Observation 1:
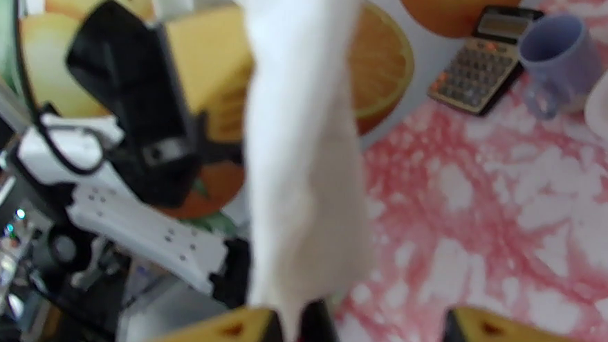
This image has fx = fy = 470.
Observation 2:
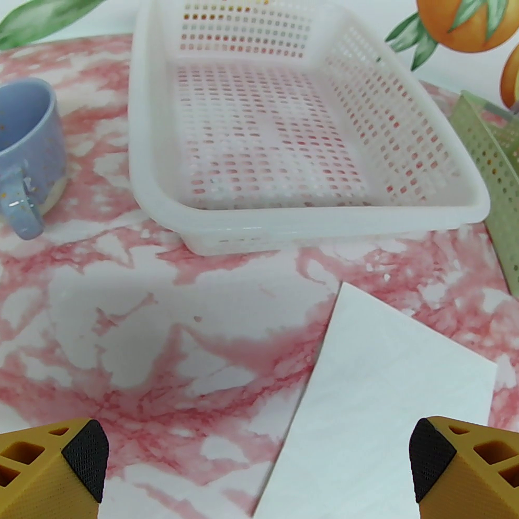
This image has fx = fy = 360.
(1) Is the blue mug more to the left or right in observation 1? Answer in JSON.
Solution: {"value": "right"}
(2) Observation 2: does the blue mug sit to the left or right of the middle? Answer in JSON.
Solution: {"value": "left"}
